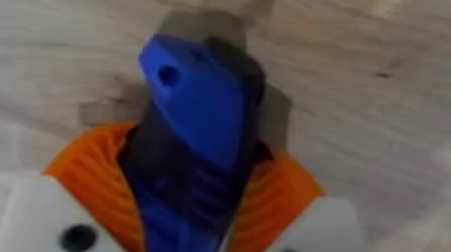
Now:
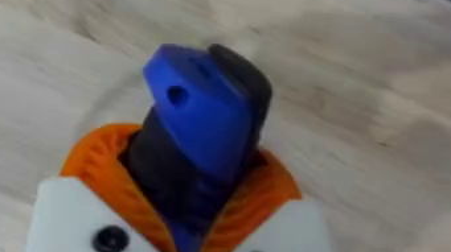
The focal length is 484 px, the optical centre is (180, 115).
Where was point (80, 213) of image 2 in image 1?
moved
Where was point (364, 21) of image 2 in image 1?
out of view
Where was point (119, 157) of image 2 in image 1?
on the gripper
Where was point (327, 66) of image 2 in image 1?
out of view
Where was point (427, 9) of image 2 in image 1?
out of view
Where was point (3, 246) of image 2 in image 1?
out of view
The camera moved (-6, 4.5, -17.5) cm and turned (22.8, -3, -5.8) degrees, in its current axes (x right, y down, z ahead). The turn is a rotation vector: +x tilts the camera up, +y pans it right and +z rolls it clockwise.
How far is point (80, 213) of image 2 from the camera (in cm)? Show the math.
In image 1: it moved, so can't triangulate
Depth ≈ 15.0 cm
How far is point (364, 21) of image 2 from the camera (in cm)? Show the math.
In image 1: out of view, so can't triangulate
Depth ≈ 33.9 cm
